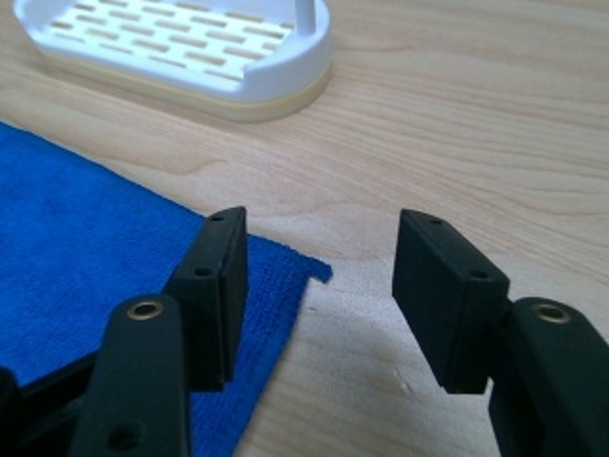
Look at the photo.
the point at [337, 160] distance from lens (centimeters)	16
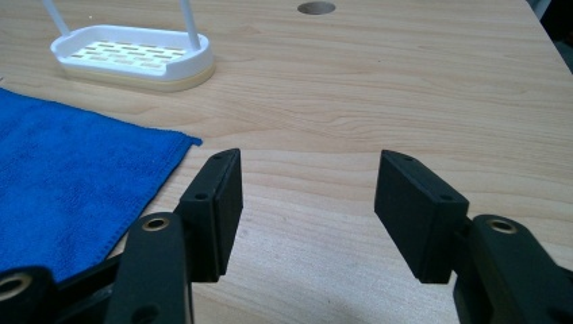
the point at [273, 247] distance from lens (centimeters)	15
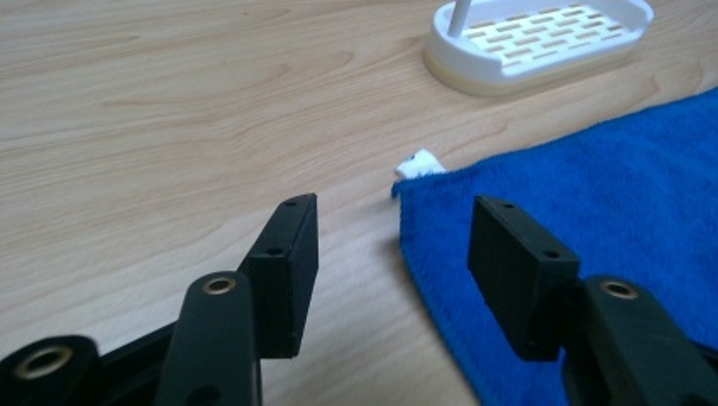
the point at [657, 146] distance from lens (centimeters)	20
